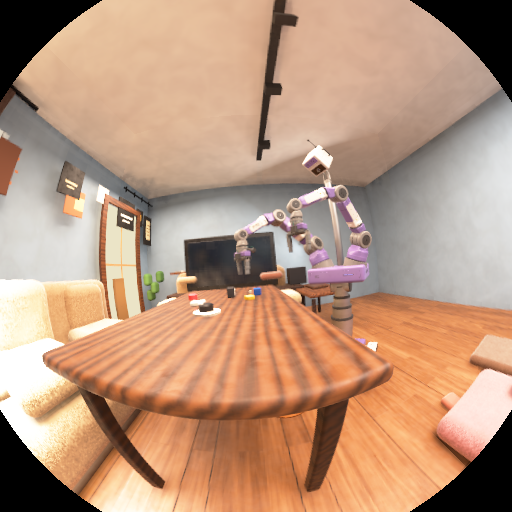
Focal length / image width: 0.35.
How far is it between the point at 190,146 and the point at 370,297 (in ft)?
15.099

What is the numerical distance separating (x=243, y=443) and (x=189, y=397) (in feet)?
2.934

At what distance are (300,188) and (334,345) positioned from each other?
158.72 inches

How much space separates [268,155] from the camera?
270.2 centimetres

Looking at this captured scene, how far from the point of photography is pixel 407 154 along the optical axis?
2.201m

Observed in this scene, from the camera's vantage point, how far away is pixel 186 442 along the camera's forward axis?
562 mm

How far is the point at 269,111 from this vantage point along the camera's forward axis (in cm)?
168.3

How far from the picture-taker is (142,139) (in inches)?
68.78

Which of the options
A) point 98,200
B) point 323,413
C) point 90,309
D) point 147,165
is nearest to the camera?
point 323,413

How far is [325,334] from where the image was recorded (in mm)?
418

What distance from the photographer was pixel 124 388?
19.3 centimetres

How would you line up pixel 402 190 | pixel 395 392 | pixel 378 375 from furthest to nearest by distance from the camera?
pixel 402 190 → pixel 395 392 → pixel 378 375

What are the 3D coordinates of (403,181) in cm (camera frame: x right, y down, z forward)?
(301.7, -152.4, 258.1)

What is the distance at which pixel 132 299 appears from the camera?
2.592 m

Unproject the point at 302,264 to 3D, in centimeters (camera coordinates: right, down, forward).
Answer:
(99.4, 18.2, 375.8)

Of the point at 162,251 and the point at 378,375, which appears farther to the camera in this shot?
the point at 162,251

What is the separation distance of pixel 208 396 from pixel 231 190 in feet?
13.031

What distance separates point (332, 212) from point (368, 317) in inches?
82.96

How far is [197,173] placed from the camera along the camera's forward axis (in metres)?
3.025

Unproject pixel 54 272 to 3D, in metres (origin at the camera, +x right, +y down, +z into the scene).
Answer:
(-2.332, 0.191, 1.121)

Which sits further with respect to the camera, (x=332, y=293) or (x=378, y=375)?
(x=332, y=293)

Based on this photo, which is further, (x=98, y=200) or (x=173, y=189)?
(x=173, y=189)

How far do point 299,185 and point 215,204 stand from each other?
6.446 feet
